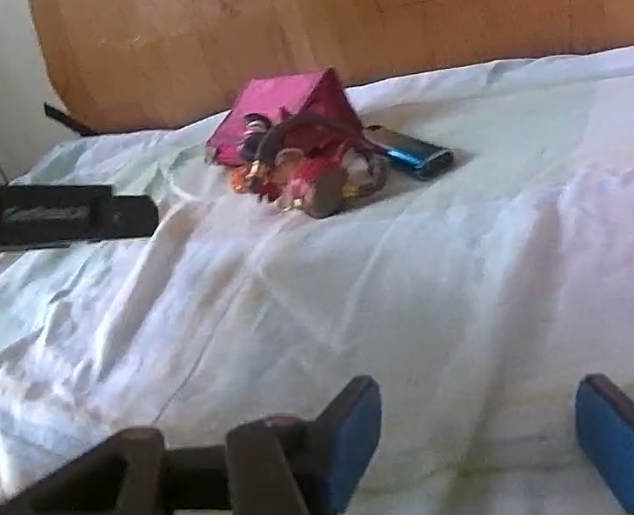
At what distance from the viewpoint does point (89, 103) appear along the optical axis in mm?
695

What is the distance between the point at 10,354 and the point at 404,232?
0.215 meters

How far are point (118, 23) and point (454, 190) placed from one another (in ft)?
1.518

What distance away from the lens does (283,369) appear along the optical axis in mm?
226

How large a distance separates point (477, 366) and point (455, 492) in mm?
47

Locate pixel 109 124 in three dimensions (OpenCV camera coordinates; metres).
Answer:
(-0.240, -0.144, 0.698)

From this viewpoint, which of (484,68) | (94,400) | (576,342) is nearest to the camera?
(576,342)

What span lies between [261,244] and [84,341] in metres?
0.102

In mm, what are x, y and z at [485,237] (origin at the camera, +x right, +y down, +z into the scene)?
(68, -8, 255)

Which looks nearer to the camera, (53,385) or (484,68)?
(53,385)

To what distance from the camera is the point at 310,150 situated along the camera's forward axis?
1.173ft

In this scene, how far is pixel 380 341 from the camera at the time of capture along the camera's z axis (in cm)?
22.0

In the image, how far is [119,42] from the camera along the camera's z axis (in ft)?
2.061

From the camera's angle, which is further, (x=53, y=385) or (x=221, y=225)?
(x=221, y=225)

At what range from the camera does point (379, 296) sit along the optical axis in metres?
0.245

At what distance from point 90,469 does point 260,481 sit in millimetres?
24

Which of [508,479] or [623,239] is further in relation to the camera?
[623,239]

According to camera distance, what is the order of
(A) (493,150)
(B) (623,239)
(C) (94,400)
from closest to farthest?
(B) (623,239) < (C) (94,400) < (A) (493,150)

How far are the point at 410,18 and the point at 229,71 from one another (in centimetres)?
18.4

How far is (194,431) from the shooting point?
0.212 metres

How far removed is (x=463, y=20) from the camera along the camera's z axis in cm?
48.1

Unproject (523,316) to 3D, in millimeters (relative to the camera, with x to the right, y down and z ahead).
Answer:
(65, 19, 199)

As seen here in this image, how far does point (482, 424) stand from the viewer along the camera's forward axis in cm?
16.7
